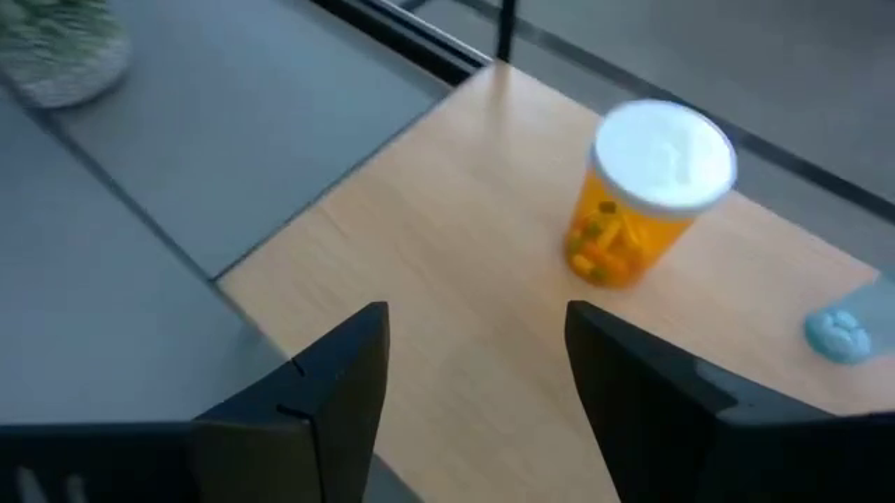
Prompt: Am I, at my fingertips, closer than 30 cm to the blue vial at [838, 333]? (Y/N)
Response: Y.

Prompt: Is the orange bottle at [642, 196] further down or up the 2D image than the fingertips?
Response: Up.

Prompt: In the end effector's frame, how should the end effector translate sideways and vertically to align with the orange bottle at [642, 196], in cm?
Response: Right 4.9 cm and up 2.2 cm.

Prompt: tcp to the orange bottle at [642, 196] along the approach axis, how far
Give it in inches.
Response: Around 1.5 in.

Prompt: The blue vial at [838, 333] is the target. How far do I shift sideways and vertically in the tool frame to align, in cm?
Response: Right 14.0 cm and down 3.5 cm.

